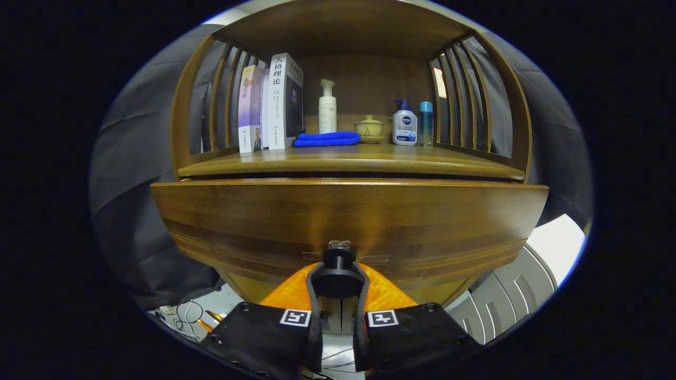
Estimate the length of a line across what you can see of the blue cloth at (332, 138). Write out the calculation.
Real span: about 13.2 cm
Opposite edges: (295, 140), (360, 138)
Span in pixels = sqrt((360 - 295)^2 + (140 - 138)^2) = 65 px
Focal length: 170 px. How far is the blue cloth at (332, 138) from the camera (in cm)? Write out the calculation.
Distance = focal length * real span / span in pixels = 170 * 13.2 / 65 = 34.5 cm
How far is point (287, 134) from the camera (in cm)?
32.1
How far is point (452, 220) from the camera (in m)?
0.138
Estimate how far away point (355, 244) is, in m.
0.148
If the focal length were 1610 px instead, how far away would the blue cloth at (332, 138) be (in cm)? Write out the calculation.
Distance = focal length * real span / span in pixels = 1610 * 13.2 / 65 = 327.0 cm
